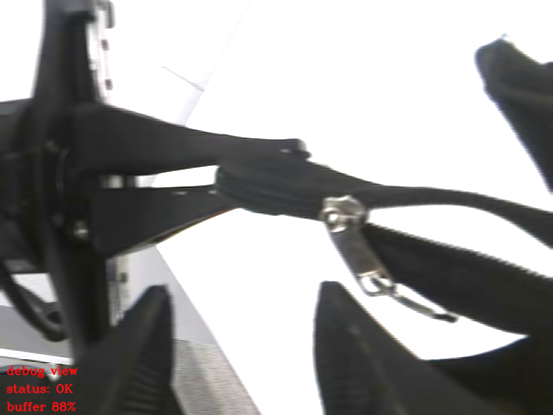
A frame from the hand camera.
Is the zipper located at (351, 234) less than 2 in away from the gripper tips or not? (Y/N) Y
